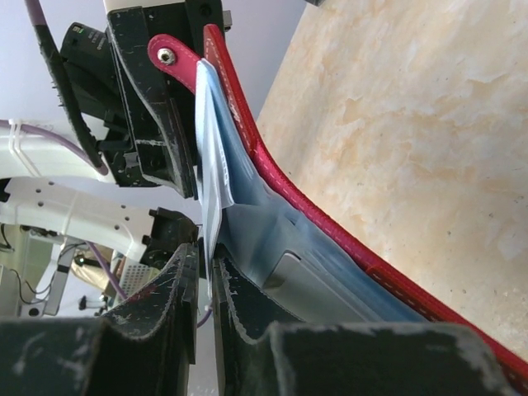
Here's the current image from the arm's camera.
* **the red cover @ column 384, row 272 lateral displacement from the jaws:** right: 54 mm
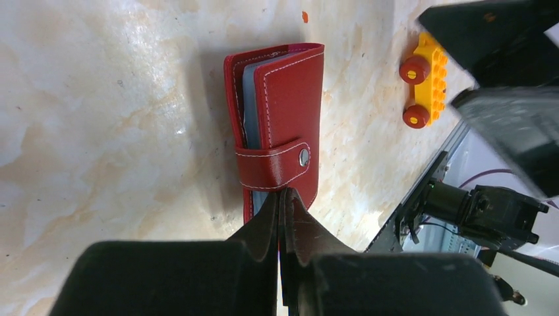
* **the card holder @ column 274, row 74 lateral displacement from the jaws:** left: 4 mm
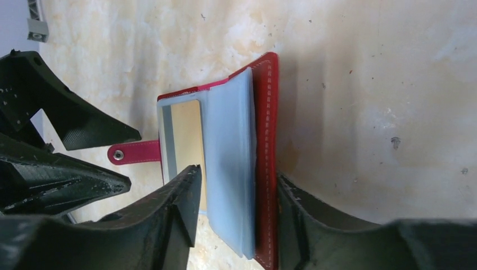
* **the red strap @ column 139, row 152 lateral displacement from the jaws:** left: 88 mm
